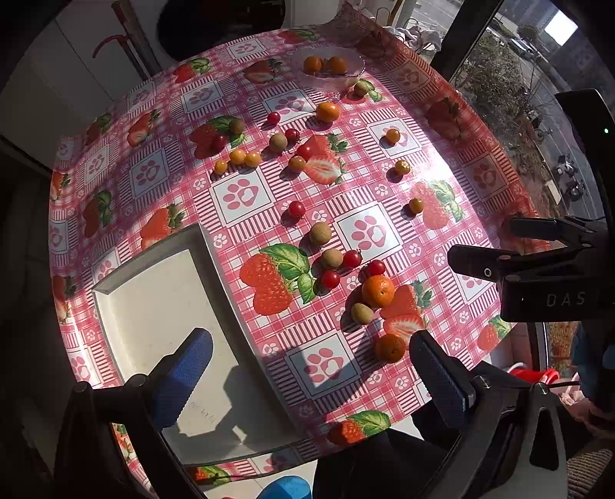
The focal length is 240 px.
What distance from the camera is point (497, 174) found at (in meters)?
0.30

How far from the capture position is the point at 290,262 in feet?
0.96

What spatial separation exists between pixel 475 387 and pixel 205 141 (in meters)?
0.41

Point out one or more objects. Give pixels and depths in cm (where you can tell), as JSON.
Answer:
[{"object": "longan", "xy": [362, 313], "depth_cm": 26.5}, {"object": "strawberry-print tablecloth", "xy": [246, 200], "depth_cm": 30.2}, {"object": "glass bowl", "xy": [327, 63]}, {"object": "white rectangular tray", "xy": [154, 307], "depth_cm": 27.2}, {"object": "tangerine", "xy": [378, 291], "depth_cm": 25.9}]

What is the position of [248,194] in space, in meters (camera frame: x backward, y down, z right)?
(-0.304, -0.091, -0.082)

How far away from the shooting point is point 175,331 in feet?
0.88

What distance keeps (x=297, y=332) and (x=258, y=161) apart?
232mm

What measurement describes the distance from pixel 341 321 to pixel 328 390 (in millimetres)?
93

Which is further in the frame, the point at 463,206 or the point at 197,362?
the point at 463,206

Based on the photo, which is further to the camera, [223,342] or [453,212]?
[453,212]

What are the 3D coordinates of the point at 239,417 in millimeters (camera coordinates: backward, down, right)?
(-255, 207, -93)

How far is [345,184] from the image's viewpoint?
0.31 metres

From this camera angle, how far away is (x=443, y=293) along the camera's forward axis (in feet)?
0.96

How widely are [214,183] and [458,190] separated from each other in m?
0.38

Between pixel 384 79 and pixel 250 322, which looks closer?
pixel 250 322

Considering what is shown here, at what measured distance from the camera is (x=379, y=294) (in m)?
0.26

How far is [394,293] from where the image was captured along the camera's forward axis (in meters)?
0.27

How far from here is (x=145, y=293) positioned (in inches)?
10.80
